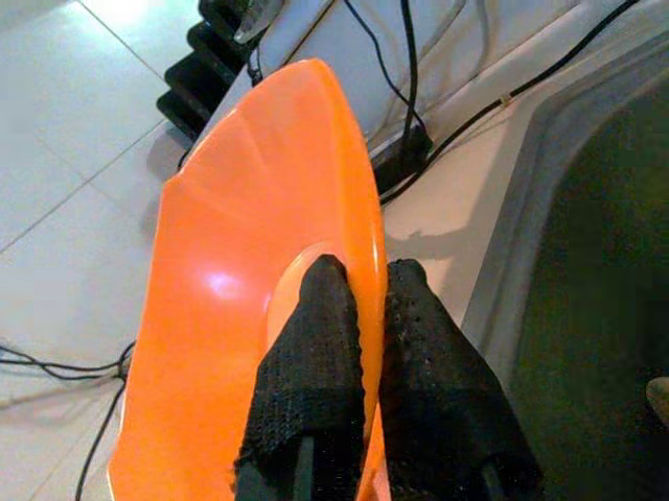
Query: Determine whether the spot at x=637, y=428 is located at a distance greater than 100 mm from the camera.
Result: yes
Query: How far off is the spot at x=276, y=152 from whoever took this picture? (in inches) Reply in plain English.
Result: The depth of the spot at x=276, y=152 is 6.7 in.
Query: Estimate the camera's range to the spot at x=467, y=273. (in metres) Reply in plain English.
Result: Seen from the camera, the spot at x=467, y=273 lies at a depth of 0.284 m.
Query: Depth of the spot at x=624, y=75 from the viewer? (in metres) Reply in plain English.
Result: The spot at x=624, y=75 appears at a camera distance of 0.301 m.
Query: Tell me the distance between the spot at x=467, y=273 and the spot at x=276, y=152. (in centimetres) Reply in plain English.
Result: The distance from the spot at x=467, y=273 to the spot at x=276, y=152 is 17.1 cm.
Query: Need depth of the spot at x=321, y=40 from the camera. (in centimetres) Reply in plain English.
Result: Measured from the camera, the spot at x=321, y=40 is 48.3 cm away.
